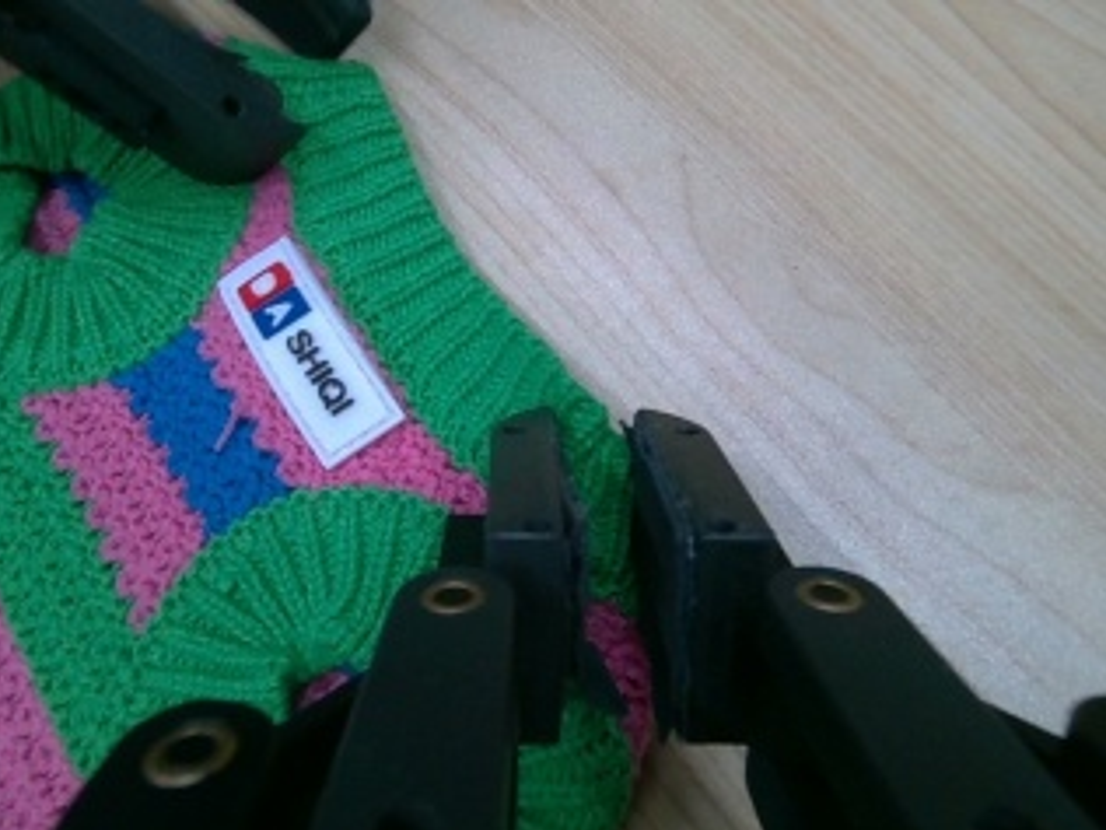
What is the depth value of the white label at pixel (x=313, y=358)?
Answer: about 0.099 m
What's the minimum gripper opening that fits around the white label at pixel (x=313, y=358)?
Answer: about 0.012 m
